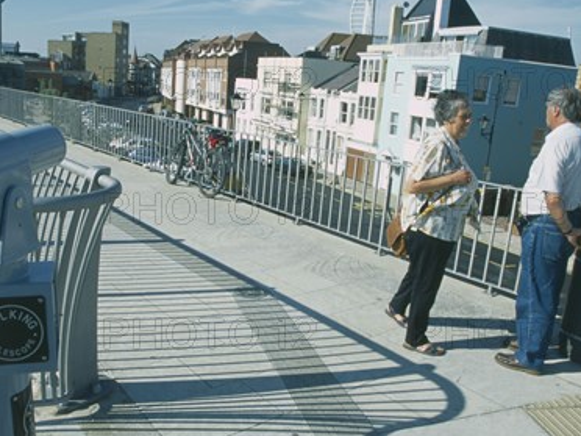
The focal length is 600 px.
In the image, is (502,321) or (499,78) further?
(499,78)

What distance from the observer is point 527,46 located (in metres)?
47.7

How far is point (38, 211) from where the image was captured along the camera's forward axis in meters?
2.53

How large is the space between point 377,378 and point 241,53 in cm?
7355

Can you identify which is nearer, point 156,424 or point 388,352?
point 156,424

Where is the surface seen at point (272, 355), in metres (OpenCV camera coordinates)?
(-0.13, 0.98, 4.21)

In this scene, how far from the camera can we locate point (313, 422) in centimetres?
339

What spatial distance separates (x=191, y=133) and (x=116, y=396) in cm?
724

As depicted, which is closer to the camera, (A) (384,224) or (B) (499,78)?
(A) (384,224)

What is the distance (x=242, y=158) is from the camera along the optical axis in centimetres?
921

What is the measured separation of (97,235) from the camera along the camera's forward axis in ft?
9.99

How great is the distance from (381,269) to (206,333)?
100 inches

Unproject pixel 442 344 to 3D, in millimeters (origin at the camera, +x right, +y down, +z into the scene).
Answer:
(1178, 985, 4685)

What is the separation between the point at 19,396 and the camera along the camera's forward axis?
1.69 meters

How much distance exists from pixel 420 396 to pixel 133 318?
2265mm

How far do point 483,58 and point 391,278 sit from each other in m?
35.4

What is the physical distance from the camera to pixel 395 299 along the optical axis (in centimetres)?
496

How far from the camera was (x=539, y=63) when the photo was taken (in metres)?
46.2

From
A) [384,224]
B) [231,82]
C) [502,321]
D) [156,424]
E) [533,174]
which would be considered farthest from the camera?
[231,82]

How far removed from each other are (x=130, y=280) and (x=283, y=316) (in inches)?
63.5

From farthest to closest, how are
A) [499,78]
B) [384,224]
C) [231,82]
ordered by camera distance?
[231,82], [499,78], [384,224]

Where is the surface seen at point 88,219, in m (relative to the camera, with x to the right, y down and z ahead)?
(-1.00, 0.01, 2.91)

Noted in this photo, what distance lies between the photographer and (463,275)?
20.7 ft
